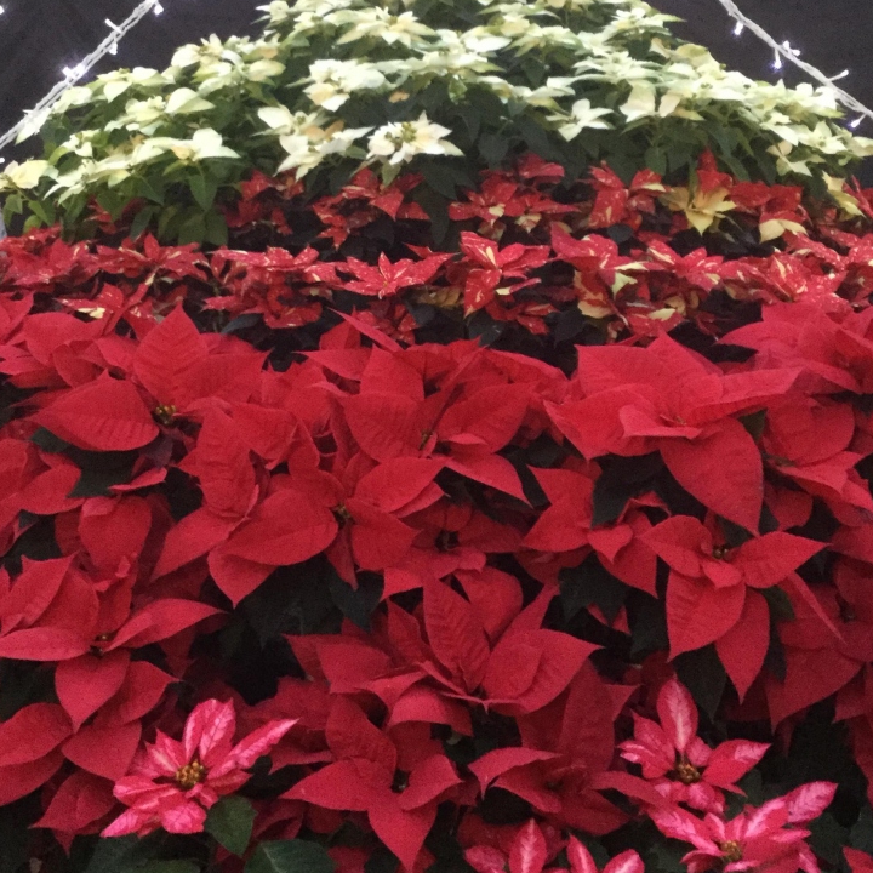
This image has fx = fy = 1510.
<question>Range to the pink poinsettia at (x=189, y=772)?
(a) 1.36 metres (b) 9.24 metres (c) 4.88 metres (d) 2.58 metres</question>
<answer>(a) 1.36 metres</answer>
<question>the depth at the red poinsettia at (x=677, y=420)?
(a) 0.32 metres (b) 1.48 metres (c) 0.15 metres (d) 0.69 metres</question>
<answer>(b) 1.48 metres</answer>
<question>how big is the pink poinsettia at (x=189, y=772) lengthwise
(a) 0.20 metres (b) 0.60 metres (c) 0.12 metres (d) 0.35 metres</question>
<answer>(a) 0.20 metres</answer>
